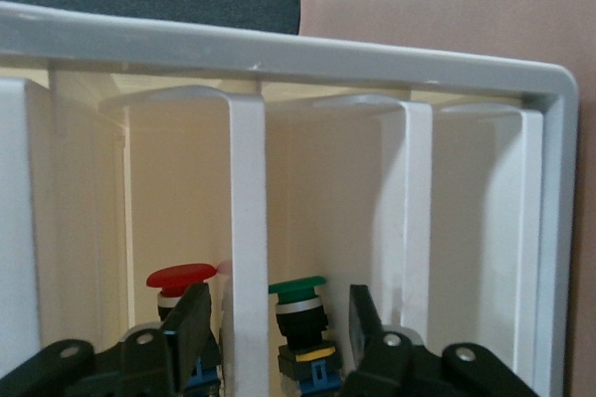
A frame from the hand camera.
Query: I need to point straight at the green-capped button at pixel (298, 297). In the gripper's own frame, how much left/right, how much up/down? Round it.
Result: right: 1 cm; down: 2 cm
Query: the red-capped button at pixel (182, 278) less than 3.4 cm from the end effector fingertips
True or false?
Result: false
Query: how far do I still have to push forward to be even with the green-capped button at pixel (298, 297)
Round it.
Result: ~7 cm
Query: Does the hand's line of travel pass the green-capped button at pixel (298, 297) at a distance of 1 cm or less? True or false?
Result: false
